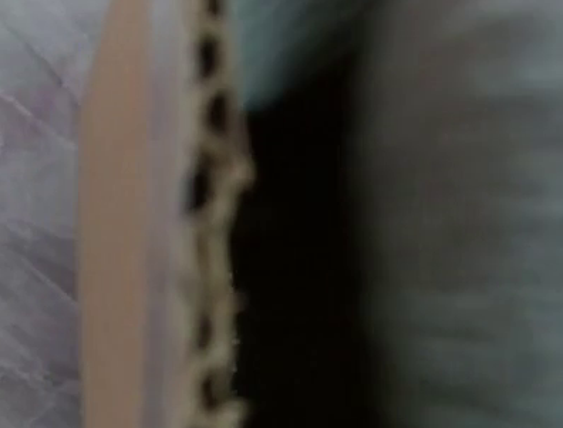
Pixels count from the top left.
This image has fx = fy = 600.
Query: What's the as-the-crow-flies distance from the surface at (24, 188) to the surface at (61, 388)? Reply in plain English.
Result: It comes to 11.0 cm.
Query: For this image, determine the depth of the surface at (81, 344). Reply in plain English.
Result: Depth: 27.5 cm.
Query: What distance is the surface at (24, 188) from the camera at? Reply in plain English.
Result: I'd say 30.1 cm.
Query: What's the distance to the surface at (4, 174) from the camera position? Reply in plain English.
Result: I'd say 29.8 cm.
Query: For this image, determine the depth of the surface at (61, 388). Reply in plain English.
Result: Approximately 27.4 cm.
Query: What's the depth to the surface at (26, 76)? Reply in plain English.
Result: That's 32.6 cm.
